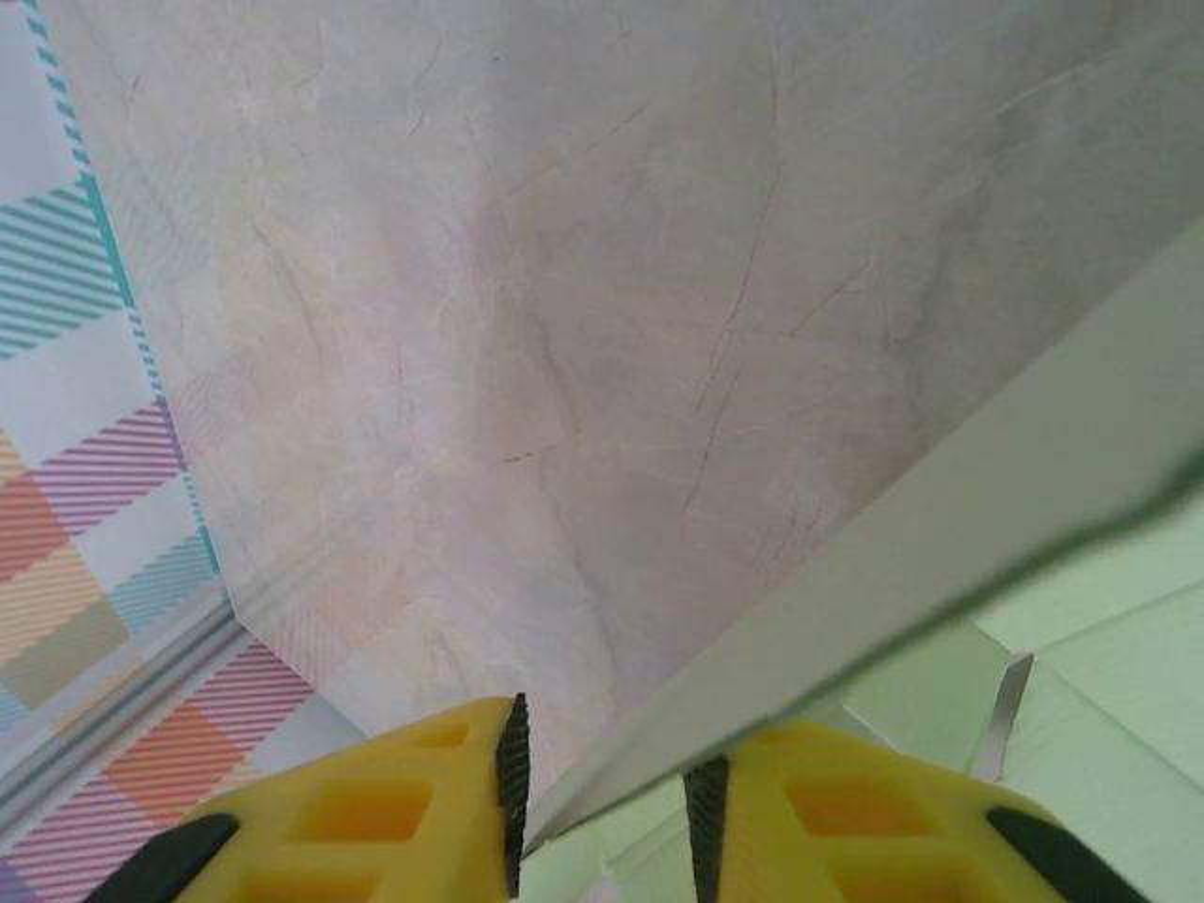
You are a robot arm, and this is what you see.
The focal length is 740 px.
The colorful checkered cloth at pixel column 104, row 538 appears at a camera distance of 554 millimeters.
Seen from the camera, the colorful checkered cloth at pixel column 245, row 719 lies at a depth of 733 millimeters.
